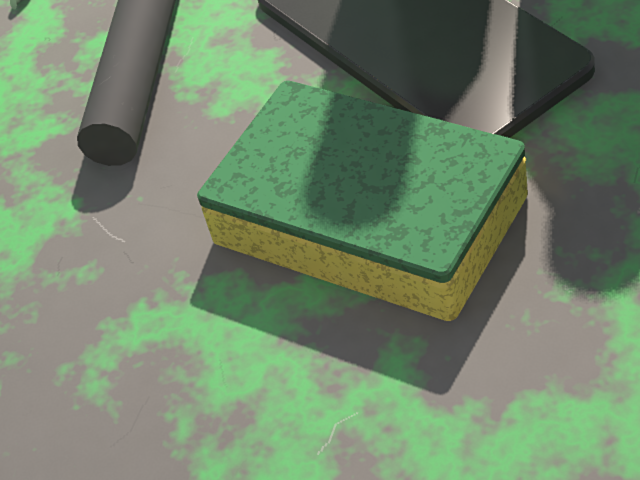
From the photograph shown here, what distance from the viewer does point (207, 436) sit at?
18.34 inches

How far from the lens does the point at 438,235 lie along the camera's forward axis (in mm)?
470

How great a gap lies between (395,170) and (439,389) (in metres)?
0.08

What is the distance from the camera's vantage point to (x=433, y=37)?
569mm

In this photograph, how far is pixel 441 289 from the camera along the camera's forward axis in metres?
0.47

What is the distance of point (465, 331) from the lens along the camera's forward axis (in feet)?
1.56

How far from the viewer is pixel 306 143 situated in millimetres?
511

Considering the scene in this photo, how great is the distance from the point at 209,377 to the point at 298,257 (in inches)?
2.17

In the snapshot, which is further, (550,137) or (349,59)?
(349,59)

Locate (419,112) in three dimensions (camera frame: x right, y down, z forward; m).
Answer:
(0.040, -0.051, 0.542)

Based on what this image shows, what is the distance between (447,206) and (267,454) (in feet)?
0.35

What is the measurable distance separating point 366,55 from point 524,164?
104 millimetres

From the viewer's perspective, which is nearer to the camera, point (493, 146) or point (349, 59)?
point (493, 146)

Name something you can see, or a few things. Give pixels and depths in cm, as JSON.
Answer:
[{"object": "sponge", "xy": [367, 197], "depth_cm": 48.7}]

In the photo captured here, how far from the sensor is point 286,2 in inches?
23.64

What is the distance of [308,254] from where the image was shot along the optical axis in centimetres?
49.2

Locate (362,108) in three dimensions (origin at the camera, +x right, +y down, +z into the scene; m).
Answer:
(0.016, -0.051, 0.518)

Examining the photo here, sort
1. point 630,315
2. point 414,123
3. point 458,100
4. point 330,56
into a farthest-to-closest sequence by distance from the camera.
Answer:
point 330,56
point 458,100
point 414,123
point 630,315
